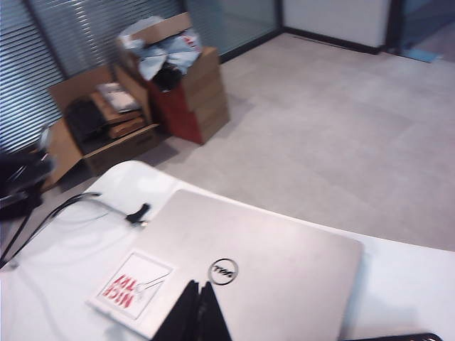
L/R offset to the red-and-white sticker at pixel column 133, row 286: 133 millimetres left
gap fingertips the round Dell logo at pixel column 224, row 271: 363 millimetres
